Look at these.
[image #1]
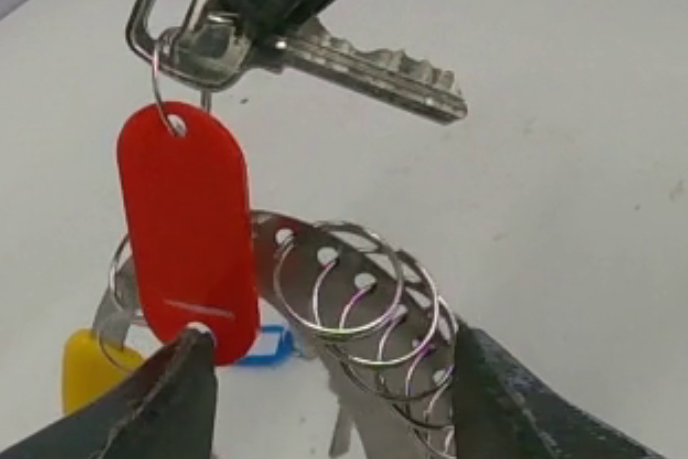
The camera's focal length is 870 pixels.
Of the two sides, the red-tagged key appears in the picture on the left.
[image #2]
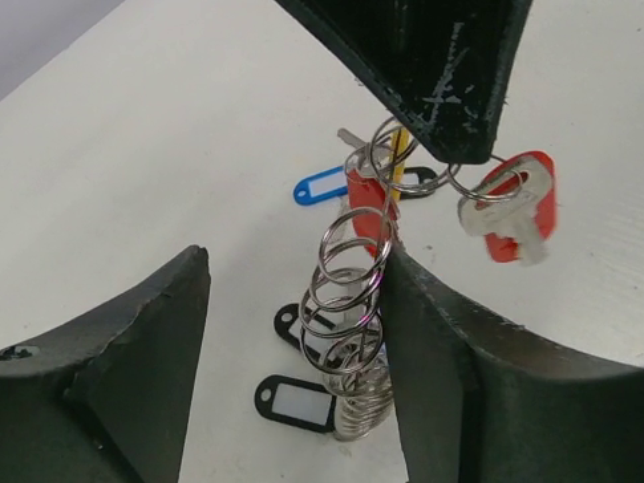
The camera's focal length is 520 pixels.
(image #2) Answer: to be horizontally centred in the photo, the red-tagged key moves left.
